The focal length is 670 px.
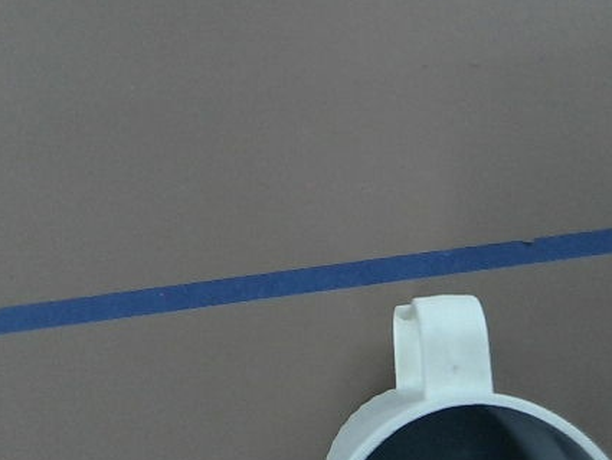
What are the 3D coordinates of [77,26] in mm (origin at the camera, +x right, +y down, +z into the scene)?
(-95, -84, 280)

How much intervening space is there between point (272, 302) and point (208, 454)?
6.1cm

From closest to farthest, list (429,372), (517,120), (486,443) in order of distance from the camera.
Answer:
(429,372), (486,443), (517,120)

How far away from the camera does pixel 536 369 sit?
256 millimetres

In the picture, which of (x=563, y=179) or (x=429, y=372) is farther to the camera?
(x=563, y=179)

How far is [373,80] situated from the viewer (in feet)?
0.896

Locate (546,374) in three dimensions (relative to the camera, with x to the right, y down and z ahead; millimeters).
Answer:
(93, 56, 256)

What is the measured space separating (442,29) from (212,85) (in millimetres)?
98

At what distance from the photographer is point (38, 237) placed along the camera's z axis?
0.883 ft

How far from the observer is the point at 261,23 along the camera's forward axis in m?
0.278

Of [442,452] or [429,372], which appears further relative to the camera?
[442,452]

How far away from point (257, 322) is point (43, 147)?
0.364ft

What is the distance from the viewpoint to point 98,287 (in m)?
0.266

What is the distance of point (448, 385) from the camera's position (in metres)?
0.206

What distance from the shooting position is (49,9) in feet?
0.923

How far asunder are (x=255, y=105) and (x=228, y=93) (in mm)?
13

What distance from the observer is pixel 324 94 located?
273 mm

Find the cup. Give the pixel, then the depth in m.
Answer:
[442, 355], 0.210 m
